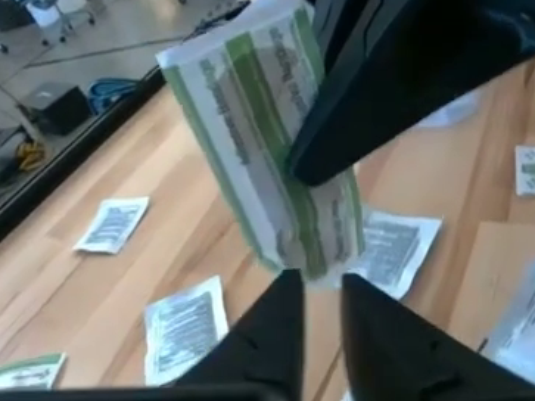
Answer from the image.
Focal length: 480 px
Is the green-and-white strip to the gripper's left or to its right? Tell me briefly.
Left for the green-and-white strip.
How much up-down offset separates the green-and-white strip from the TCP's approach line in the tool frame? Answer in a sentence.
Offset is 2.9 centimetres up.
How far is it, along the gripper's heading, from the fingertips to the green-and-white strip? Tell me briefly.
About 3.1 centimetres, forward only.
